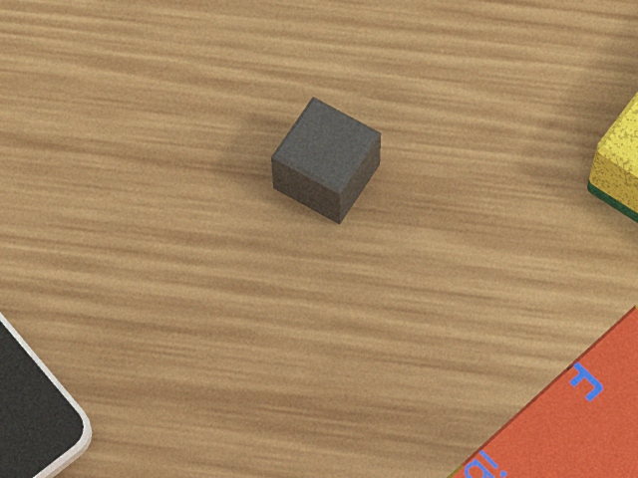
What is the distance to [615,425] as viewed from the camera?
15.73 inches

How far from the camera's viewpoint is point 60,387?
2.317 feet

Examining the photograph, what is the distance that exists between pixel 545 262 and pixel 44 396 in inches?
7.00

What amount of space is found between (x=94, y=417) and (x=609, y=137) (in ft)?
0.647

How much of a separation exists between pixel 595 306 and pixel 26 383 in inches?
7.68

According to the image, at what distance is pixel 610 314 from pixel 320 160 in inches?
4.42

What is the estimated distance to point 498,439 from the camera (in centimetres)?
39.9

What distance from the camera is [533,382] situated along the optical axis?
0.713 meters

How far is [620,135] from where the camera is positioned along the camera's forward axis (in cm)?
71.3

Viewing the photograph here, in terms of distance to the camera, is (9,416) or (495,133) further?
(495,133)

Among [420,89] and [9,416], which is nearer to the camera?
[9,416]

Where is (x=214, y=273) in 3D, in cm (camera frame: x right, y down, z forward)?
(-3.6, 1.2, 73.1)

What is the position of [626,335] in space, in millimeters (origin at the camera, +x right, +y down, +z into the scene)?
(59, 19, 407)

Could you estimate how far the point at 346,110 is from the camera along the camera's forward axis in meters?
0.756

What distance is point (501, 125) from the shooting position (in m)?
0.753

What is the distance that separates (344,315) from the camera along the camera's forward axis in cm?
72.4

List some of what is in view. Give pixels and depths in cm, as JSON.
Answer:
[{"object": "block", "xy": [326, 160], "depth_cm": 71.8}]
